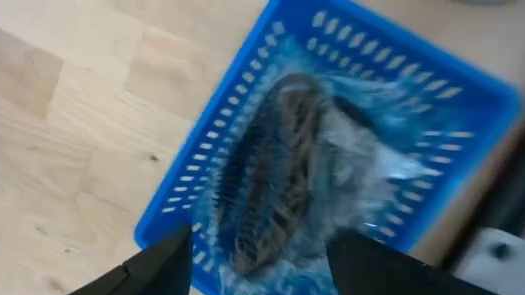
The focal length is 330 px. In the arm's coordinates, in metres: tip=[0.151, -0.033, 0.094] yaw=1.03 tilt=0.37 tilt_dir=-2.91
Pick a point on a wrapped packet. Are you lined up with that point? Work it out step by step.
Wrapped packet: pixel (271, 171)
Going straight down, the gripper lands at: (284, 203)
Offset right in the picture ≈ -0.008 m
Offset up in the picture ≈ 0.017 m
Picture right, in the arm's axes = (cos(yaw), sin(yaw)) = (cos(1.03), sin(1.03)) = (0.515, 0.857)
Picture up, in the arm's axes = (-sin(yaw), cos(yaw)) = (-0.857, 0.515)
Move = offset right × picture right + offset up × picture up = -0.008 × (0.515, 0.857) + 0.017 × (-0.857, 0.515) = (-0.019, 0.002) m
New position = tip + move = (0.151, -0.033) + (-0.019, 0.002) = (0.132, -0.031) m
Length of the move = √((-0.019)² + 0.002²) = 0.019 m
Lined up (within 0.02 m)? 0.019 < 0.02, so yes
